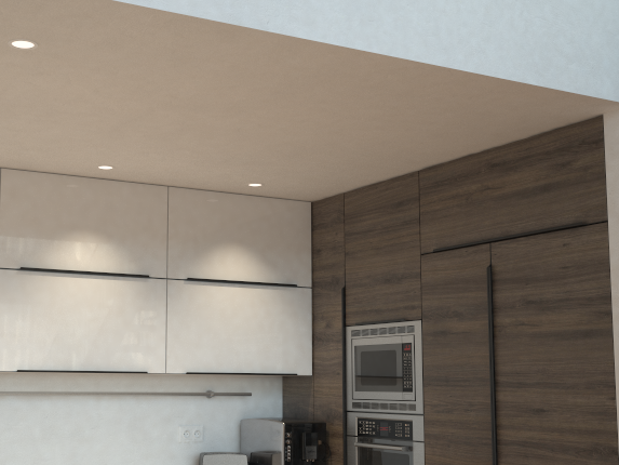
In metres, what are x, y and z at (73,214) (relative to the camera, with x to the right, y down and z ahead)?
(-1.13, -0.09, 4.52)

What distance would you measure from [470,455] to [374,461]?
7.26ft

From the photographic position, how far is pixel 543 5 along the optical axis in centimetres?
339

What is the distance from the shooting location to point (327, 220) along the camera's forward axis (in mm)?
5144

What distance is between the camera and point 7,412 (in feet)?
14.9

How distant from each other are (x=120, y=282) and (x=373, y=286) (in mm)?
1240

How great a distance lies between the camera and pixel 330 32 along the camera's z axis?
2.87 m

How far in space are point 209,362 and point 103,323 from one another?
1.97 ft

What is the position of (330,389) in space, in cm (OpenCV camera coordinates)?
(11, 82, 500)

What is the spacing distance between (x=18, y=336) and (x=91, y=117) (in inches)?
50.1

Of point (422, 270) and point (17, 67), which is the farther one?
point (422, 270)

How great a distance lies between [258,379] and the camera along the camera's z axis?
5317 millimetres

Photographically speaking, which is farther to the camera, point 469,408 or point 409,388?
point 409,388

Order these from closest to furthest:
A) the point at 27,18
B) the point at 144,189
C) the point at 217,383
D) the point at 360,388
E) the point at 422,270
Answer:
the point at 27,18 → the point at 422,270 → the point at 144,189 → the point at 217,383 → the point at 360,388

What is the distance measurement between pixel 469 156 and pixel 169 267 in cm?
156

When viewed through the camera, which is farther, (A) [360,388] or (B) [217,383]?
(A) [360,388]

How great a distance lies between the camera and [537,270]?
3.88 metres

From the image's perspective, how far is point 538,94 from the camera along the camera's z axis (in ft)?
11.2

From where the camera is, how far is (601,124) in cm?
368

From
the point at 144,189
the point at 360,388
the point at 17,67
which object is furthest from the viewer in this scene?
the point at 360,388

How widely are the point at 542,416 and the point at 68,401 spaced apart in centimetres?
230

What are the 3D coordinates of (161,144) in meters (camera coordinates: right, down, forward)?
(-0.62, -0.37, 4.00)

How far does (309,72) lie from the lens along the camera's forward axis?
313 centimetres
